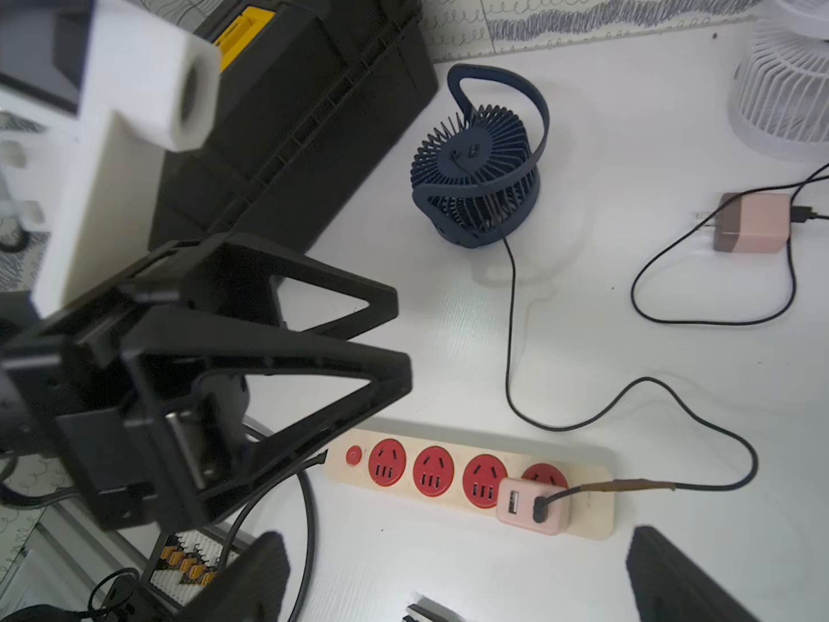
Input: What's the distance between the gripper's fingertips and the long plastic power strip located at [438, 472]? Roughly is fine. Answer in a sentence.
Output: I estimate 229 millimetres.
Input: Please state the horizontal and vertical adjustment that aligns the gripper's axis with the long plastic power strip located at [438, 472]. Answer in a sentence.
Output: It's 15 millimetres left and 149 millimetres down in the gripper's frame.
